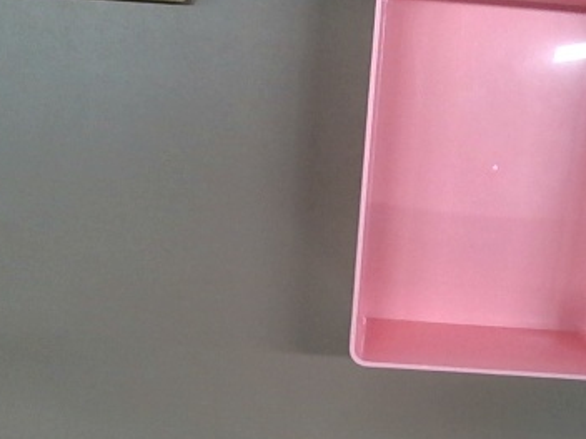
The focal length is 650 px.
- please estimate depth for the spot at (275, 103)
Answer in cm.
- 57.9 cm
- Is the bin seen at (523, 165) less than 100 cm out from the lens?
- Yes
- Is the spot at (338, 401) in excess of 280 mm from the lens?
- Yes
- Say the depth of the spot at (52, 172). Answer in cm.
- 60.7 cm
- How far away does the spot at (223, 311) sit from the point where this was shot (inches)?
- 24.2 in
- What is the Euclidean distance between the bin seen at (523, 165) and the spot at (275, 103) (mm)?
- 229 mm
